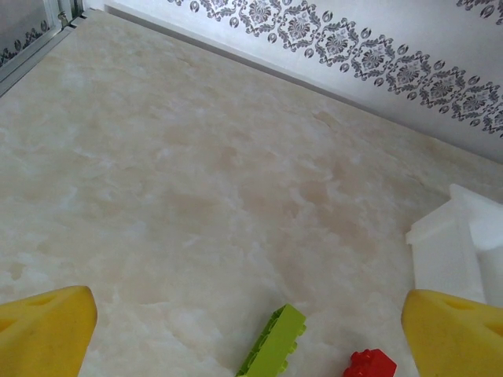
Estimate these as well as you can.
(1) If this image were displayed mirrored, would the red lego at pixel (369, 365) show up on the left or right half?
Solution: Left.
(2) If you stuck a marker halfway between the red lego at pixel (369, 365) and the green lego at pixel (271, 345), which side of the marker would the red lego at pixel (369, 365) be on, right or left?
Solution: Right.
